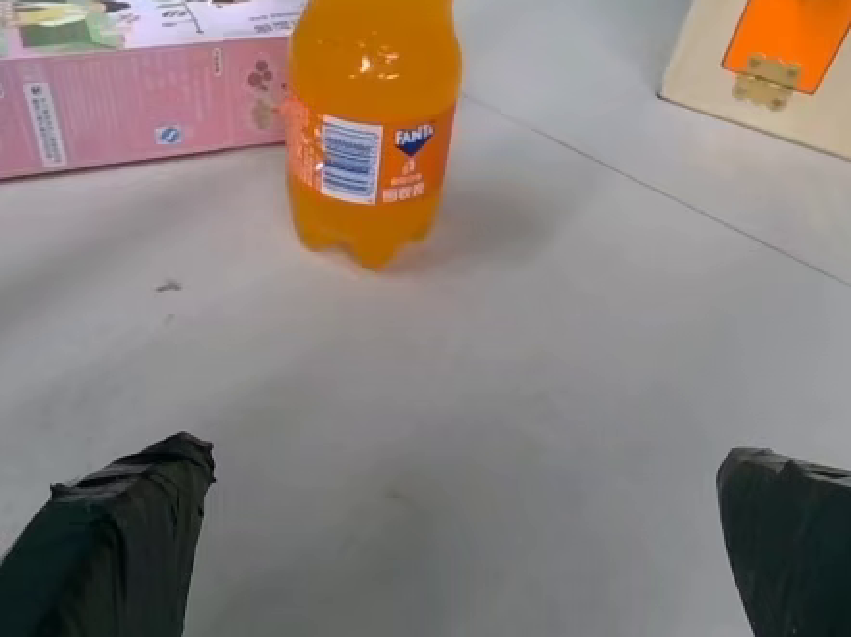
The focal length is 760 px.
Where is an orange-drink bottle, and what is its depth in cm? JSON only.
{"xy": [374, 45], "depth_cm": 20.9}
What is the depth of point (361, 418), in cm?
22.0
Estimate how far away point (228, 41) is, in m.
0.281
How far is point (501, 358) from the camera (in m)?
0.241
